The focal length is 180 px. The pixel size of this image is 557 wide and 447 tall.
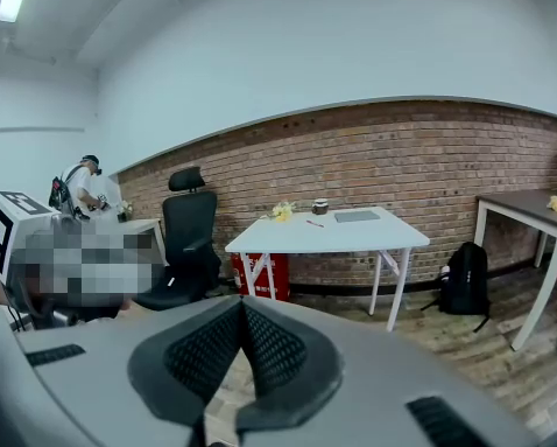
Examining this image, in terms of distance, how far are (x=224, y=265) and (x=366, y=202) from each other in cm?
136.5

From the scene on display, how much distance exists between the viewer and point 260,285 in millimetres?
1391

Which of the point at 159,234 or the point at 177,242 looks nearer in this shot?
the point at 177,242

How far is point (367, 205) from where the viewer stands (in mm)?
1233

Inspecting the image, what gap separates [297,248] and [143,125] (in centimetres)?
187.5

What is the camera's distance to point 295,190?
131.6 centimetres

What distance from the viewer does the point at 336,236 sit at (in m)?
0.75

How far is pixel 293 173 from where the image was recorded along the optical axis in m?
1.28

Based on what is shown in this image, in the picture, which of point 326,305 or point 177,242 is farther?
point 326,305

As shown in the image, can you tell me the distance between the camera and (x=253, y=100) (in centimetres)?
106.2

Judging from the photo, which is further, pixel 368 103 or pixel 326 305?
pixel 326 305

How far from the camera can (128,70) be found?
1135 mm

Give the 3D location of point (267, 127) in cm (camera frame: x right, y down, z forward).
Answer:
(-6.6, -72.3, 122.6)

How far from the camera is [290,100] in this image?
1.02 meters

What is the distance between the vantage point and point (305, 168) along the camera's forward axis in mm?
1256

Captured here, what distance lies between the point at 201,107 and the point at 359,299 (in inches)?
80.02

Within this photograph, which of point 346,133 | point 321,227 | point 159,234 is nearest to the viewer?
point 321,227

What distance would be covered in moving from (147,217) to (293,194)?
176.3cm

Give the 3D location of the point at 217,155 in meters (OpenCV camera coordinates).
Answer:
(-0.512, -0.581, 1.372)

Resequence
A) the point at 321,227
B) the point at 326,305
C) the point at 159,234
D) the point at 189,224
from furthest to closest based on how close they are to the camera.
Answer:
1. the point at 159,234
2. the point at 326,305
3. the point at 189,224
4. the point at 321,227

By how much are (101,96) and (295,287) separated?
11.247 ft

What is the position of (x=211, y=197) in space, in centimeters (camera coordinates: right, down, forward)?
(-49.8, -19.1, 123.8)

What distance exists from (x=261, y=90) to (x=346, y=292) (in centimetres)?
169.3
